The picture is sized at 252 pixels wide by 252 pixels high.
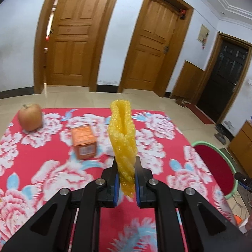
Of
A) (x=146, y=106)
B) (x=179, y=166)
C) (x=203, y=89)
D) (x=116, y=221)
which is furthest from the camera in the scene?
(x=203, y=89)

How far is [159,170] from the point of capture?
239mm

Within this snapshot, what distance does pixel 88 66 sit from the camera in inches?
64.18

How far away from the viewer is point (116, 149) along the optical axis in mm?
89

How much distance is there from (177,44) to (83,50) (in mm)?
1624

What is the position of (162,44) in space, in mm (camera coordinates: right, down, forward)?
(680, -1528, 1782)

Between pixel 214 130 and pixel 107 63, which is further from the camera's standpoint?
pixel 214 130

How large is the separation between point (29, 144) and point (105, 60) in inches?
63.23

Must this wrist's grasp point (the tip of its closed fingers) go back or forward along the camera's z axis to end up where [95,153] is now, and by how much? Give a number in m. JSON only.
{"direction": "forward", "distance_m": 0.098}

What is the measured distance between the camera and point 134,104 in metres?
1.703

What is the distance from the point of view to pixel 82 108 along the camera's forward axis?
35.6 cm

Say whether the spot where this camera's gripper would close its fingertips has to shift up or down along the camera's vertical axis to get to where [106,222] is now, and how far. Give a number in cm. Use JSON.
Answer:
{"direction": "down", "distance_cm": 10.8}

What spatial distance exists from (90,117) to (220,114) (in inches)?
106.57

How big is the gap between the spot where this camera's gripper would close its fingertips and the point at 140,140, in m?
0.178

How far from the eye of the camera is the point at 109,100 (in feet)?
5.358

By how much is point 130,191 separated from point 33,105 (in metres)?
0.275

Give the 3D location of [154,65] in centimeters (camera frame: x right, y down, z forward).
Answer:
(55.4, -116.8, 205.3)

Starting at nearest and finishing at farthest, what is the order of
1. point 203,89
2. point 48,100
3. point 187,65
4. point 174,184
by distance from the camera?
point 174,184, point 48,100, point 187,65, point 203,89

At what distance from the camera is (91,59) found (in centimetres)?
157.1

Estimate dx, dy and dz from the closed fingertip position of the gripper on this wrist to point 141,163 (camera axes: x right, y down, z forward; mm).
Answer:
(30, 43, 116)

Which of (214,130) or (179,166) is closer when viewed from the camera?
(179,166)

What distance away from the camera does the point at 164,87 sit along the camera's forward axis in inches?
85.49

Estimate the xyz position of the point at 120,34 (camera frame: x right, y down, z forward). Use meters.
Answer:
(-0.079, -1.258, 1.286)

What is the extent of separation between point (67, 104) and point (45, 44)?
1060mm

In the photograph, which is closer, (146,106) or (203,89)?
(146,106)

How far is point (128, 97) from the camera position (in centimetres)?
188.3

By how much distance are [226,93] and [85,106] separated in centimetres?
268.3
